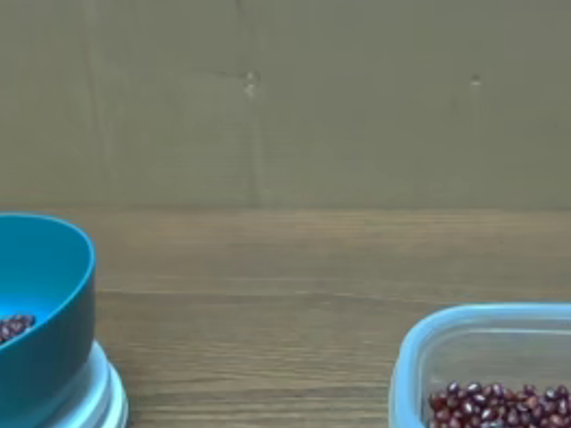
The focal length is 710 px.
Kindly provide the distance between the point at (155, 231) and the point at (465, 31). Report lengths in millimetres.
311 millimetres.
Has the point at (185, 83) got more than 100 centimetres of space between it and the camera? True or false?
False.
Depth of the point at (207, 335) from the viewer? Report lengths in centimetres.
46.5 centimetres.
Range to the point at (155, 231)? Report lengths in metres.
0.628 metres.
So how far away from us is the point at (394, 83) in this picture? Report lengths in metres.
0.584 metres.
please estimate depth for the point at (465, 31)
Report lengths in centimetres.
55.5 centimetres.
